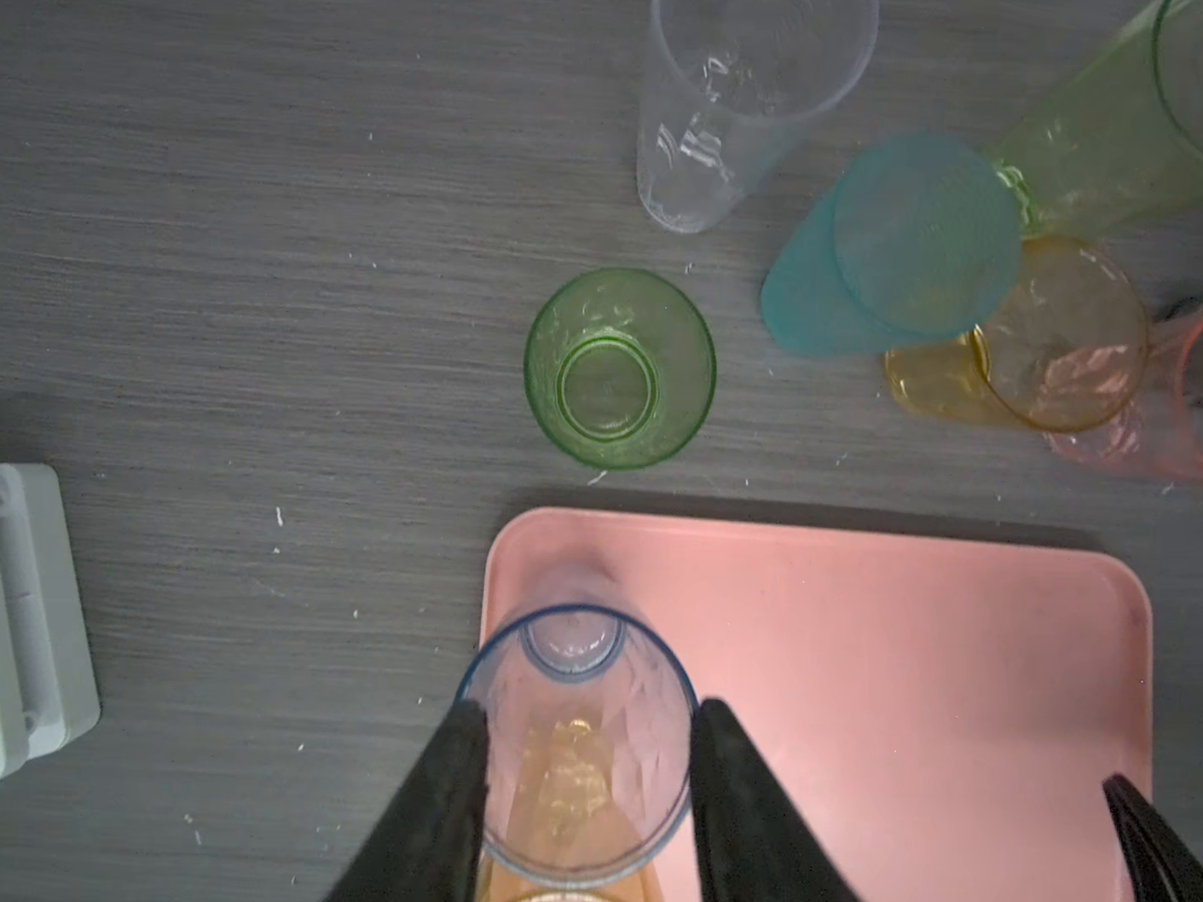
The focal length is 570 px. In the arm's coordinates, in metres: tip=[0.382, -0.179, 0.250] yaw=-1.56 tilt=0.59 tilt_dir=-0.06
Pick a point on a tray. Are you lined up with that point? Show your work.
Tray: at (930, 675)
Going straight down, the gripper lands at: (566, 610)
Gap right in the image ≈ 0.215 m
Gap up in the image ≈ -0.065 m
Image right, in the arm's axes = (cos(yaw), sin(yaw)) = (cos(-1.56), sin(-1.56)) = (0.011, -1.000)
Image up, in the arm's axes = (-sin(yaw), cos(yaw)) = (1.000, 0.011)
Move = gap right × image right + gap up × image up = 0.215 × (0.011, -1.000) + (-0.065) × (1.000, 0.011) = (-0.063, -0.216) m
Target = tip + move = (0.382, -0.179) + (-0.063, -0.216) = (0.319, -0.395) m
Length of the move = √((-0.063)² + (-0.216)²) = 0.225 m
Lined up (within 0.02 m)? 0.225 ≥ 0.02, so no
